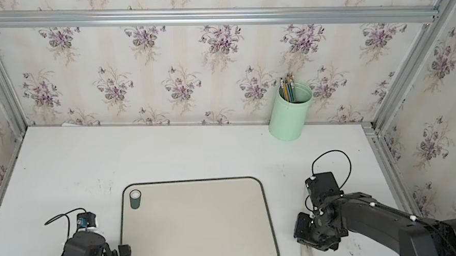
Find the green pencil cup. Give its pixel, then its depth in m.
(287, 121), 1.144 m
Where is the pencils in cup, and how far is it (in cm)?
(286, 89), 110.9 cm
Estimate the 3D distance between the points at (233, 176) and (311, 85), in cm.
38.8
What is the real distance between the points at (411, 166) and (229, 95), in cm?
58.5
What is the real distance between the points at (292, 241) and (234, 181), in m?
0.230
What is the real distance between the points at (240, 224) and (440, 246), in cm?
51.0
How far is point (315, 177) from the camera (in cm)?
81.8
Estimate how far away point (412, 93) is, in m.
1.126
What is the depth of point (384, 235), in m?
0.585
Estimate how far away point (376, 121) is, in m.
1.254
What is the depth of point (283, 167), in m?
1.129
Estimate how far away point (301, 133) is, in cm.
121.9
